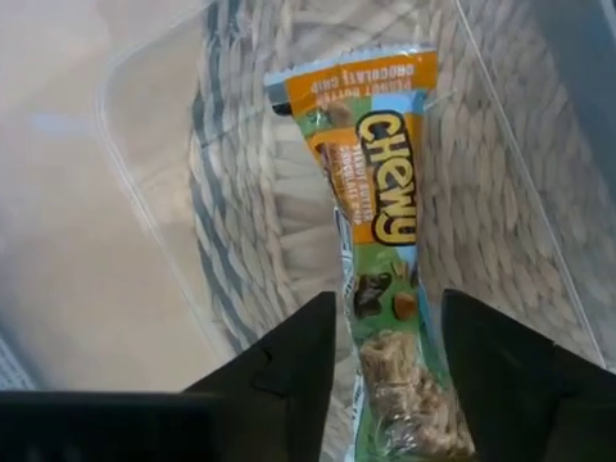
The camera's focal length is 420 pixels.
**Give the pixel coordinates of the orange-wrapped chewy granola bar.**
column 375, row 204

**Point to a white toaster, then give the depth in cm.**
This photo doesn't show any white toaster.

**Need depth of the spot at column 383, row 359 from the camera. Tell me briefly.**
The spot at column 383, row 359 lies at roughly 10.8 centimeters from the camera.

